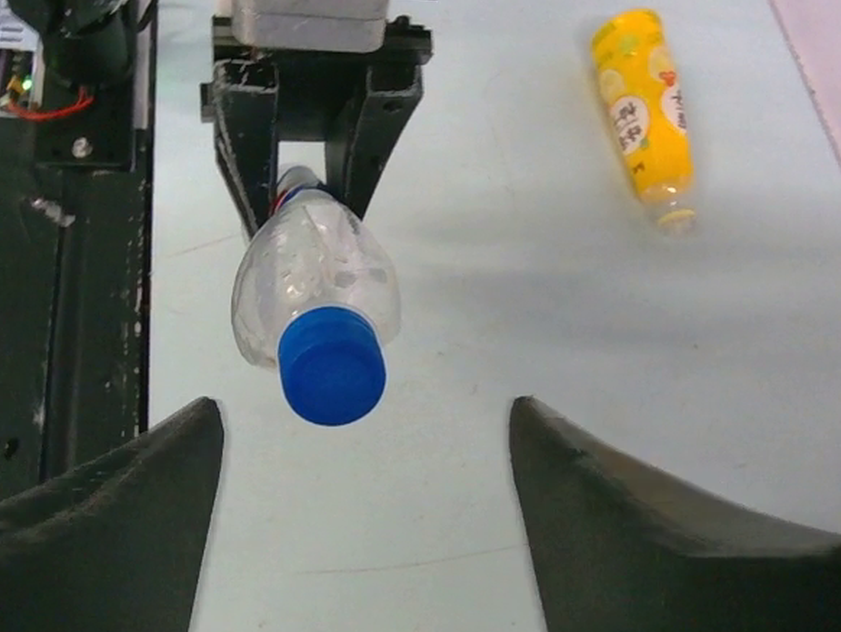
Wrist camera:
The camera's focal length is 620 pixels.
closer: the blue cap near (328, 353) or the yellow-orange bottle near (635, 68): The blue cap
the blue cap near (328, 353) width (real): 2.8 cm
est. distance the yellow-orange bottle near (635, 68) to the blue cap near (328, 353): 53.0 cm
